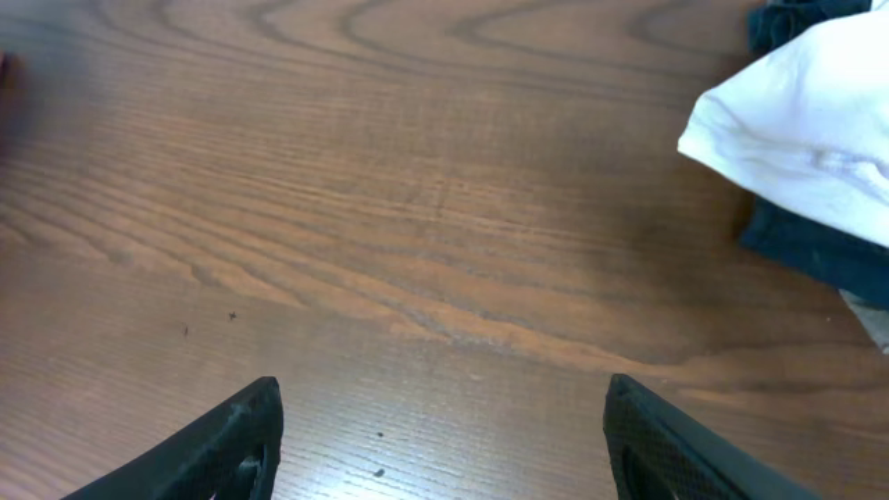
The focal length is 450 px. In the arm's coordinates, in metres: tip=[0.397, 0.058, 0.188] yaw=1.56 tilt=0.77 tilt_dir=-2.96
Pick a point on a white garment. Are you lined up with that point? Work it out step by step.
White garment: at (788, 127)
Going straight down, the gripper lands at: (499, 406)
Offset right in the image ≈ 0.157 m
Offset up in the image ≈ 0.138 m
Image right, in the arm's axes = (cos(yaw), sin(yaw)) = (cos(1.56), sin(1.56)) = (0.011, 1.000)
Image up, in the arm's axes = (-sin(yaw), cos(yaw)) = (-1.000, 0.011)
Move = offset right × image right + offset up × image up = 0.157 × (0.011, 1.000) + 0.138 × (-1.000, 0.011) = (-0.136, 0.159) m
Target = tip + move = (0.397, 0.058) + (-0.136, 0.159) = (0.261, 0.217) m
Distance to move = √((-0.136)² + 0.159²) = 0.209 m
Lined up (within 0.02 m)? 0.209 ≥ 0.02, so no
